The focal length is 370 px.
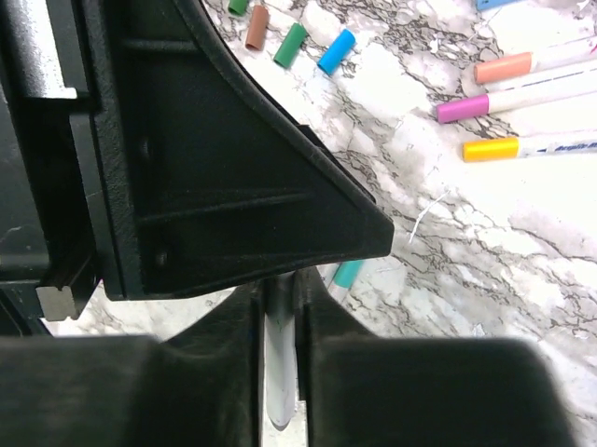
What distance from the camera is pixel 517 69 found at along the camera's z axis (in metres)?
0.22

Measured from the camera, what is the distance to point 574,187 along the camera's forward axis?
8.66 inches

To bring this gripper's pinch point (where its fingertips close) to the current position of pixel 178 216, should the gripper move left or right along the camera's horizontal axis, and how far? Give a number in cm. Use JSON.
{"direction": "left", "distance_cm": 2.4}

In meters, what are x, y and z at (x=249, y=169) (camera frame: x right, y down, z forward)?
(-0.014, -0.015, 0.099)

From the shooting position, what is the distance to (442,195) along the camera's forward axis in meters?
0.24

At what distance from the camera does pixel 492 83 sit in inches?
9.22

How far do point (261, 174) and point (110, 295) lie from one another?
0.164 feet

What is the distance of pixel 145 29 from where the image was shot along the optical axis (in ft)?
0.25

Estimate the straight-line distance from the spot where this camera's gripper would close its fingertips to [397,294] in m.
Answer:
0.13

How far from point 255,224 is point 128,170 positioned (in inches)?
1.49

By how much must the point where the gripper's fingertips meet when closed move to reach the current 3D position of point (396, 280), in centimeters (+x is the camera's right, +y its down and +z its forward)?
(7.3, 2.0, 10.2)

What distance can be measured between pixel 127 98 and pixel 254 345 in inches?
2.50

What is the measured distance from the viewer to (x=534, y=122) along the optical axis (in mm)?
227

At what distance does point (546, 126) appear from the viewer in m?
0.23

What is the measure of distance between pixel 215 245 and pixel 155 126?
36 millimetres

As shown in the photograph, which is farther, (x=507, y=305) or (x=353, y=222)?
(x=507, y=305)

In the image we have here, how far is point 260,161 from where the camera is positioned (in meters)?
0.10

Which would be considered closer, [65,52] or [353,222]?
[65,52]

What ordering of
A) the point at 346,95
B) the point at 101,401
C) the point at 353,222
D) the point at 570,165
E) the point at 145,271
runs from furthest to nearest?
the point at 346,95, the point at 570,165, the point at 353,222, the point at 145,271, the point at 101,401

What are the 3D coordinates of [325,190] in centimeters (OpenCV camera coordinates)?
(0.7, -1.0, 10.8)

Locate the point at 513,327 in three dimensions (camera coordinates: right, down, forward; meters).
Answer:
(0.134, 0.064, 0.229)

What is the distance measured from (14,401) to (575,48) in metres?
0.29

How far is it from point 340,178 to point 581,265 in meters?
0.20

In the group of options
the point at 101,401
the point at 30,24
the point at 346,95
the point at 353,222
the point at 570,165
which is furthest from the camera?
the point at 346,95

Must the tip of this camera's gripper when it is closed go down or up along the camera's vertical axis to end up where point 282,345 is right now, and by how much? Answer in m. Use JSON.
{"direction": "down", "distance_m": 0.025}

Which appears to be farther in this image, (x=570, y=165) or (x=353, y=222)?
(x=570, y=165)

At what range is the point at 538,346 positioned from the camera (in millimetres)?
224
